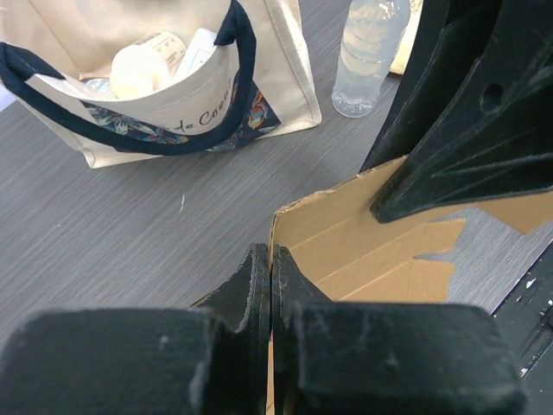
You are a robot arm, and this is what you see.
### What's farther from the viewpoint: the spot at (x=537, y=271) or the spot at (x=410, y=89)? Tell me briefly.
It's the spot at (x=537, y=271).

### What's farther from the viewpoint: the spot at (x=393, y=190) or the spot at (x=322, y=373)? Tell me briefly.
It's the spot at (x=393, y=190).

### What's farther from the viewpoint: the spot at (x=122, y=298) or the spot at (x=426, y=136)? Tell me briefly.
It's the spot at (x=122, y=298).

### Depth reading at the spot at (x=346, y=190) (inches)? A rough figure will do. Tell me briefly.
I'd estimate 6 inches.

